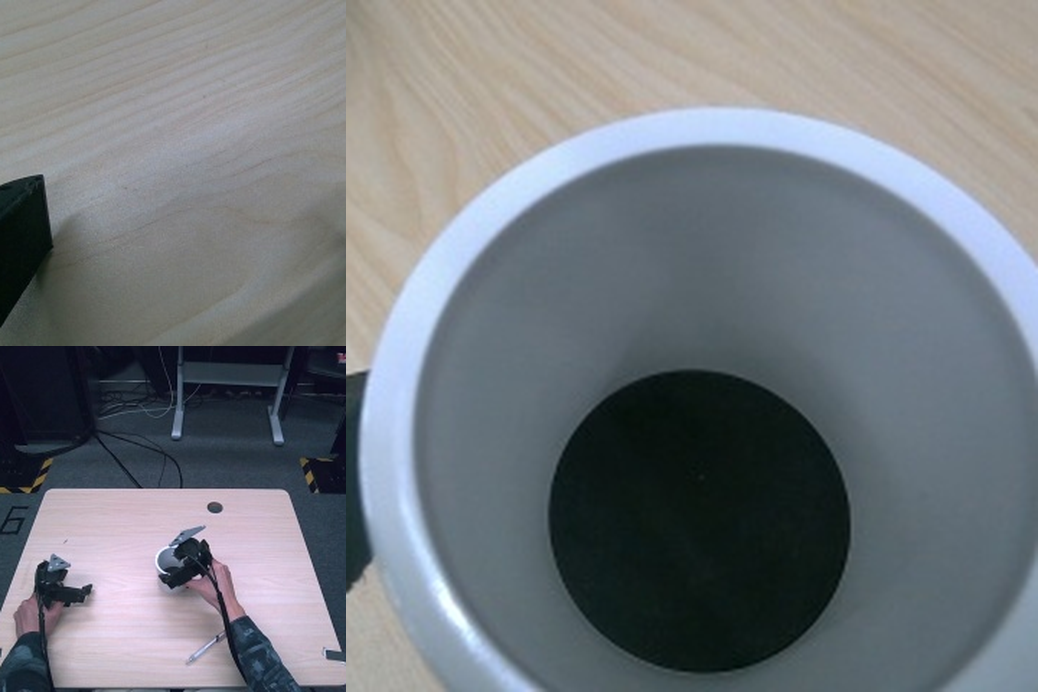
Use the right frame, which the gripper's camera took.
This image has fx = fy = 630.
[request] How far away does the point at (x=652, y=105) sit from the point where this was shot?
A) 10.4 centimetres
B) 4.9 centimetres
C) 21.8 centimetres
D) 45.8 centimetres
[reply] C) 21.8 centimetres
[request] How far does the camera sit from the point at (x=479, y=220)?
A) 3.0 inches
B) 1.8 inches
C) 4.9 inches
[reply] A) 3.0 inches
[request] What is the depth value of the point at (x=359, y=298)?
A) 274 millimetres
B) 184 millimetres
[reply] B) 184 millimetres
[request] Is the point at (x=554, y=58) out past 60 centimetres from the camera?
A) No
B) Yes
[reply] A) No
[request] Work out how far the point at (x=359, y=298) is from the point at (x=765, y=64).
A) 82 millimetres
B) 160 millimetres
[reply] B) 160 millimetres
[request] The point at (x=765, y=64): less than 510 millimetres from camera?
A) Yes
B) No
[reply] A) Yes
